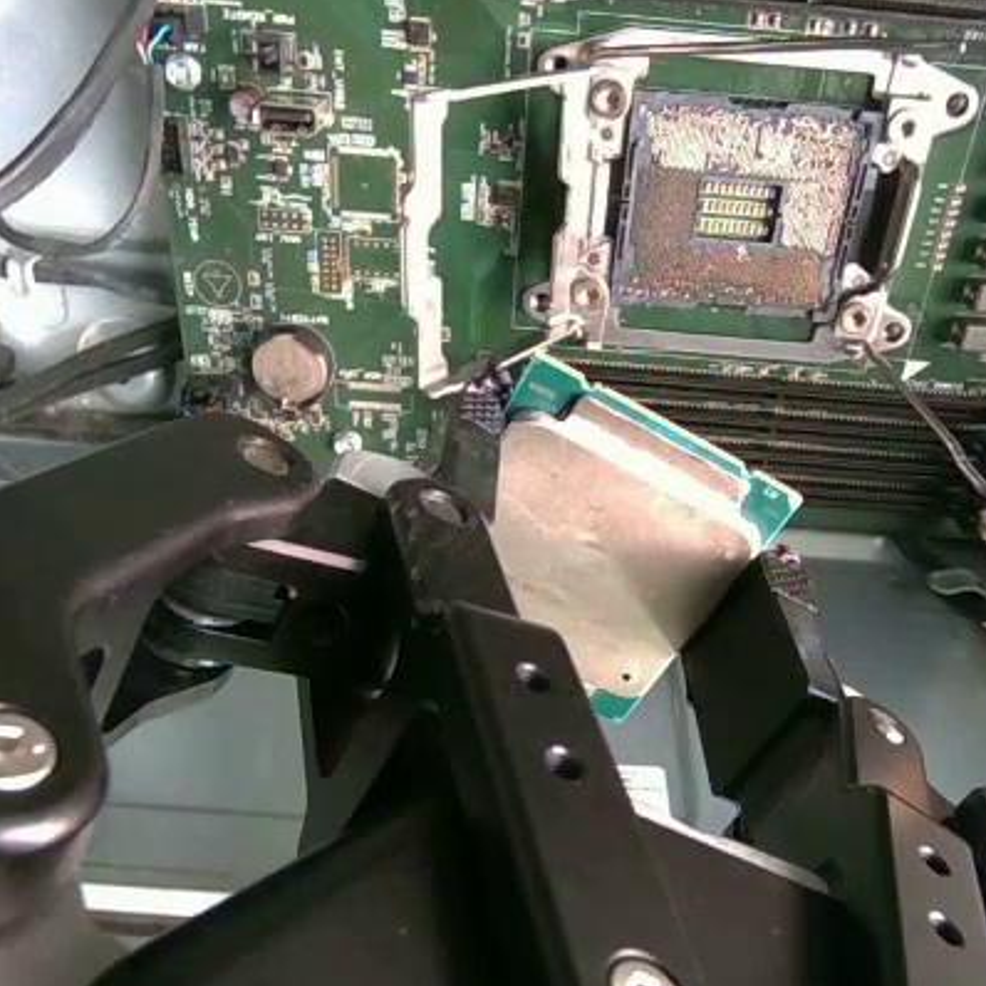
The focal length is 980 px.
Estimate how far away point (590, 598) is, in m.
0.15
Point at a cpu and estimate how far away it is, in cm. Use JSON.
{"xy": [632, 519], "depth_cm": 14.1}
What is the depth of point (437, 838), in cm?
7.8
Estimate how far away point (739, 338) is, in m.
0.26
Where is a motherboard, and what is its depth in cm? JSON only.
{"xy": [340, 172], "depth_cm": 24.1}
